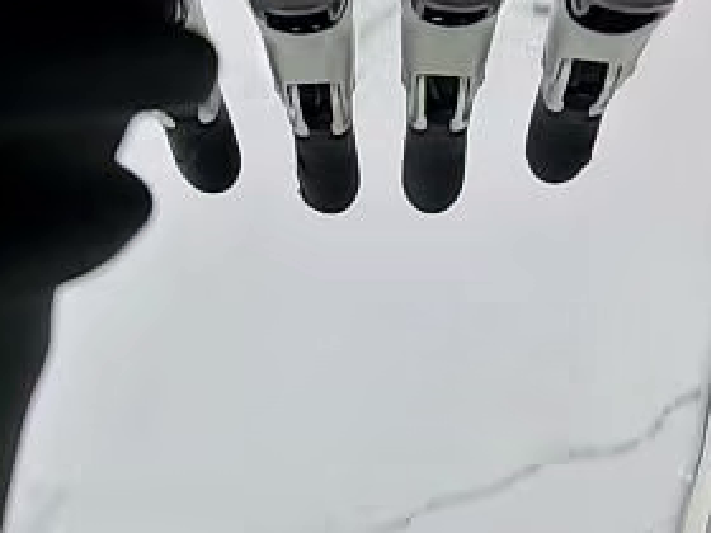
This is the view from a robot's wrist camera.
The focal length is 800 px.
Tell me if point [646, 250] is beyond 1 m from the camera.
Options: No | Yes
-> No
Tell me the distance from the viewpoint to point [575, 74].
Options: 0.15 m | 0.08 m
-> 0.15 m
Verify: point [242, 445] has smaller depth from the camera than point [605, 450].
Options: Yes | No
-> No
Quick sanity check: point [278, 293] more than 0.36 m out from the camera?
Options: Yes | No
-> Yes
